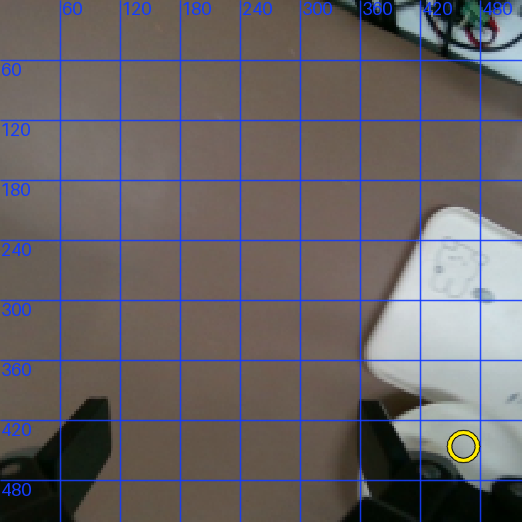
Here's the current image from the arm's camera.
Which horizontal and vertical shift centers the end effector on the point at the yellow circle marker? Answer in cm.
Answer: 25 to the right and 18 down
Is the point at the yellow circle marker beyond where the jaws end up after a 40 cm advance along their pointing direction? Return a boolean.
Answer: false
